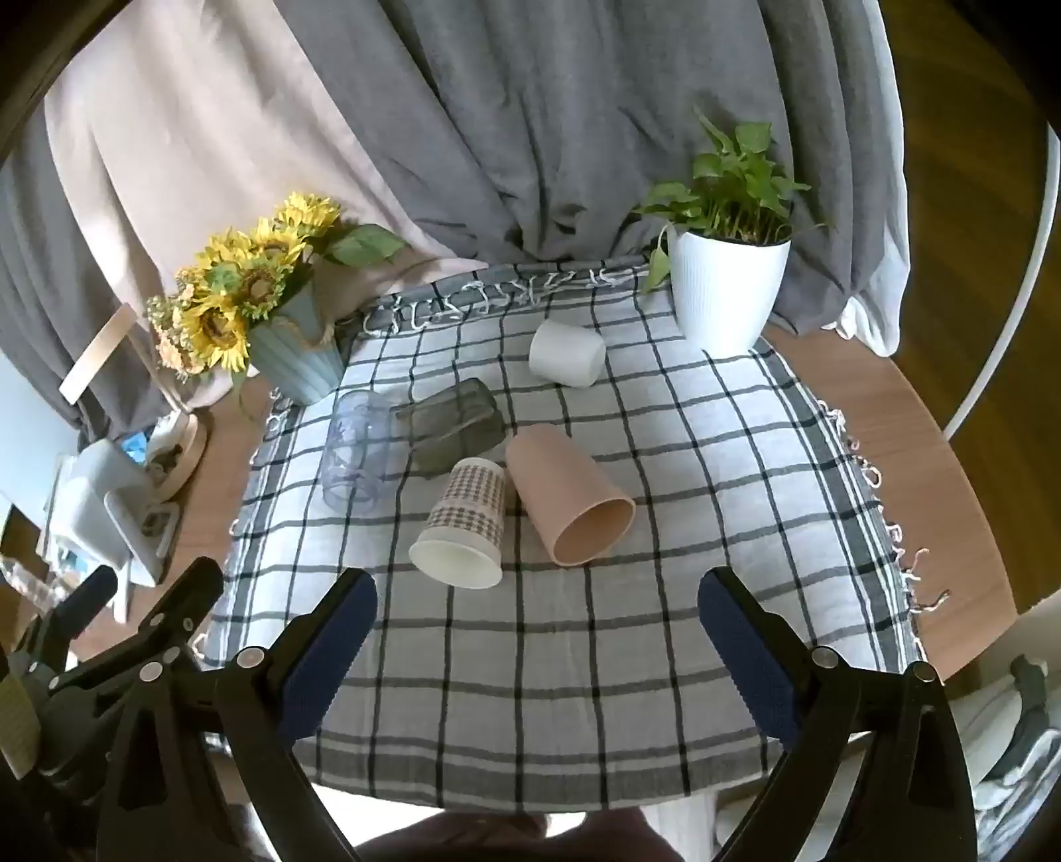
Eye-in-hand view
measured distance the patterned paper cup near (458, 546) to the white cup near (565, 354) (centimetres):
22.6
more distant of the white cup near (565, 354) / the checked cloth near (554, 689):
white cup
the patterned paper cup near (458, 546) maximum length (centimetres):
10.5
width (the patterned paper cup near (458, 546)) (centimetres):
5.7
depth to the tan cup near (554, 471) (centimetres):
30.6
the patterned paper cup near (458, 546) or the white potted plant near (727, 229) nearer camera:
patterned paper cup
